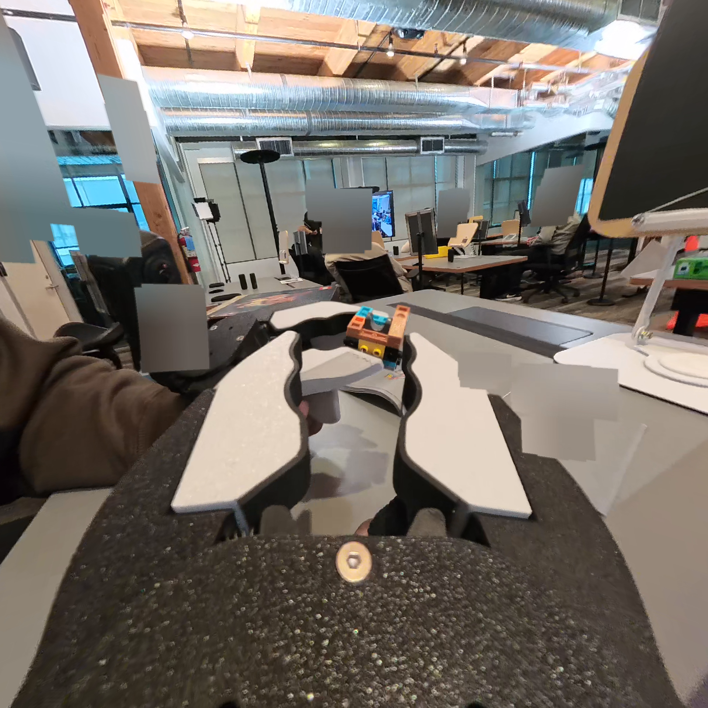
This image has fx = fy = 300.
camera to the surface at column 364, row 291 distance pls
A. 187.8 inches
B. 45.6 inches
C. 22.5 inches
D. 92.6 inches
D. 92.6 inches
How far does the camera sit from the surface at column 84, row 446?
A. 7.5 inches
B. 3.5 inches
C. 5.1 inches
D. 10.9 inches
D. 10.9 inches
Kindly provide the distance between the surface at column 364, row 291 and the surface at column 566, row 499.
A. 200.3 inches
B. 434.1 inches
C. 92.4 inches
C. 92.4 inches
